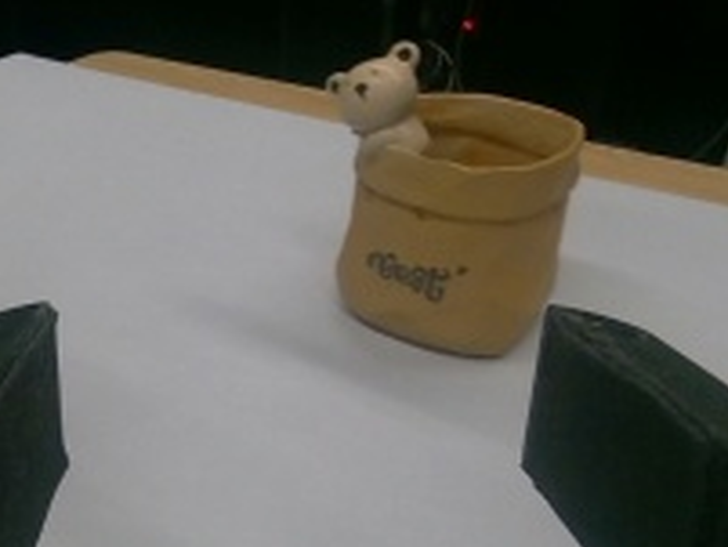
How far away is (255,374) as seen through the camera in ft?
0.960

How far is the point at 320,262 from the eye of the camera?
1.192 feet

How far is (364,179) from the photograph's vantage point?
291 mm

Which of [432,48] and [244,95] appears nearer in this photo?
[244,95]

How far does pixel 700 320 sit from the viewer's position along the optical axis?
332mm

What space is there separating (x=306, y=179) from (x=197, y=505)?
0.241 metres

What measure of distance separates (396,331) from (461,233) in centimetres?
5.1

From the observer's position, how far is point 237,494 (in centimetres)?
24.1

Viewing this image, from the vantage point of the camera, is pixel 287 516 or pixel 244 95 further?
pixel 244 95

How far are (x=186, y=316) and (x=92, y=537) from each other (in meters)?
0.119

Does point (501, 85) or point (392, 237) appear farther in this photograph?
point (501, 85)

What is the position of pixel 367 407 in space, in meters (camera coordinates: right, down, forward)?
(0.000, 0.047, 0.279)

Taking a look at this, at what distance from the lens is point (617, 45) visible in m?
1.712

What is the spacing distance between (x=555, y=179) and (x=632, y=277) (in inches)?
4.07

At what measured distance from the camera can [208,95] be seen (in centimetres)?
55.9

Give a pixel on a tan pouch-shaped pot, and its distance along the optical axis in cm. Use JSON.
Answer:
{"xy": [458, 230], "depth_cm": 27.7}

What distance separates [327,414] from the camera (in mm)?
274

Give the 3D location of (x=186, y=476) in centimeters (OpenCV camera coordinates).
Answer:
(-5.7, 6.6, 24.6)
